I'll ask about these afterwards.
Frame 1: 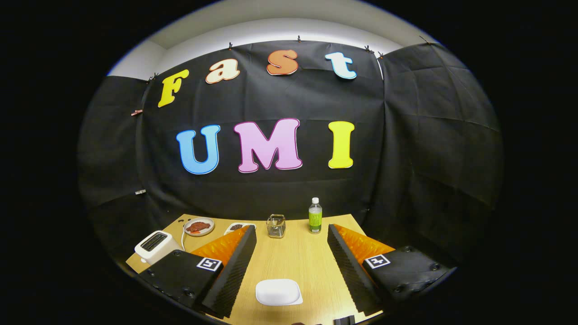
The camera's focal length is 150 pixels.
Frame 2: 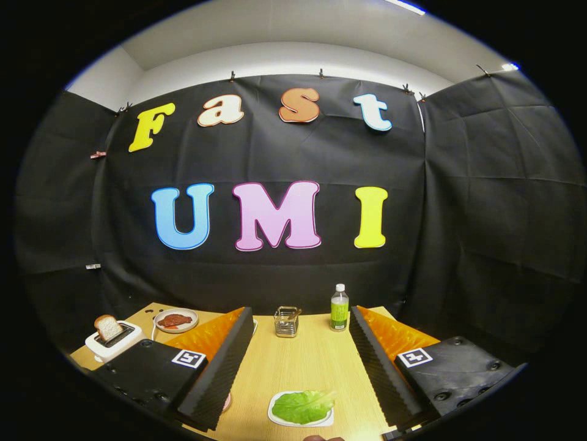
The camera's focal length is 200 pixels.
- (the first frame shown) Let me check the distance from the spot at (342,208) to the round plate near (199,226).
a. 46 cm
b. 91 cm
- b
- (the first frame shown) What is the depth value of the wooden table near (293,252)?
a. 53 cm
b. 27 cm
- a
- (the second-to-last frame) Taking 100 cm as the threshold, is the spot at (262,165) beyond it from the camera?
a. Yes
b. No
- b
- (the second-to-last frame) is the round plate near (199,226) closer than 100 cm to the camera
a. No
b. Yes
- b
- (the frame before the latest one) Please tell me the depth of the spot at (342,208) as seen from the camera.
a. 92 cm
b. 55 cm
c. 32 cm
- a
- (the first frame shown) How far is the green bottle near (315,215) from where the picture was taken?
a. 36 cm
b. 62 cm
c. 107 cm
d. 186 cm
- b
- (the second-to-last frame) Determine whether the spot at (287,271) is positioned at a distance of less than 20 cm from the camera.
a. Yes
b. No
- b
